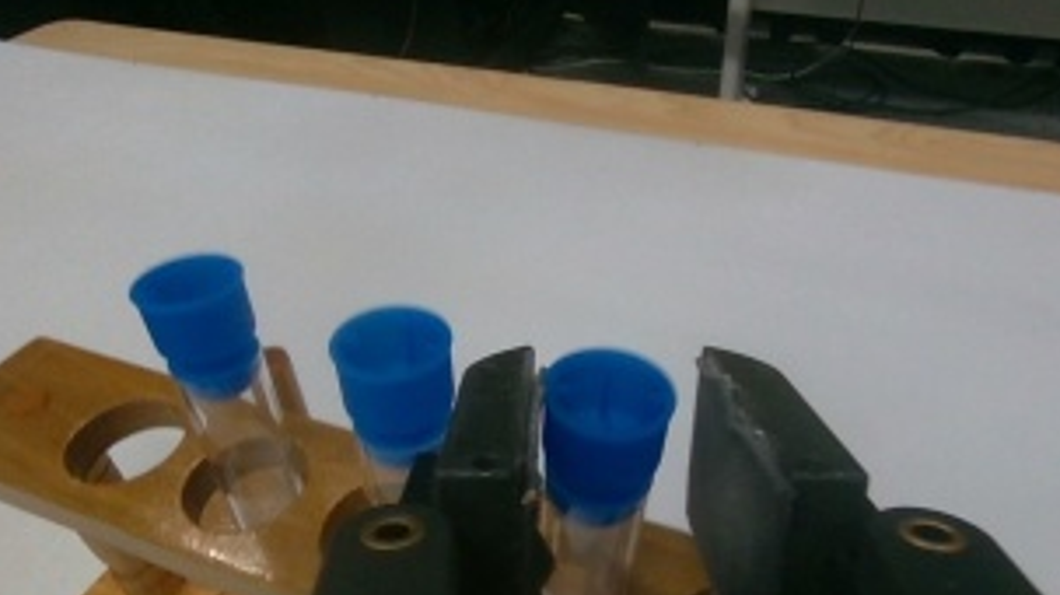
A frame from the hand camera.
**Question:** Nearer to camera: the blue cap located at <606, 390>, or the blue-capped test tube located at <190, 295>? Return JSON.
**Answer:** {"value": "blue cap"}

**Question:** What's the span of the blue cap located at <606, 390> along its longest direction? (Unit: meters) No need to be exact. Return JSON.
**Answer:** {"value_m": 0.02}

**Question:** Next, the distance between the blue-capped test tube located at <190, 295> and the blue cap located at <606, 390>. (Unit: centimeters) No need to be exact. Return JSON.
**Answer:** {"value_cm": 7}

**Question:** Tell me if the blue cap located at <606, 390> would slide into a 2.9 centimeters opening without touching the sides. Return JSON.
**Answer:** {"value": true}

